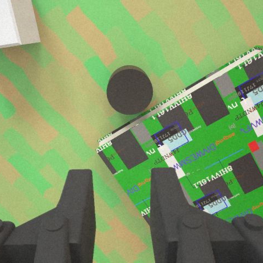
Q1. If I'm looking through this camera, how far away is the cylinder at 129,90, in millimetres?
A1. Looks like 206 millimetres.

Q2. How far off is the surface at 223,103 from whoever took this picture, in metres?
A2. It's roughly 0.215 metres from the lens.

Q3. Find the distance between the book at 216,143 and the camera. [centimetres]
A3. Approximately 22.5 centimetres.

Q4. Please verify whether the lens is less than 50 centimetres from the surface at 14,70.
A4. Yes

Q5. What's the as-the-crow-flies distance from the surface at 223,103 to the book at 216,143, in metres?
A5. roughly 0.032 metres

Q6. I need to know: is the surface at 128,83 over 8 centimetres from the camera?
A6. Yes

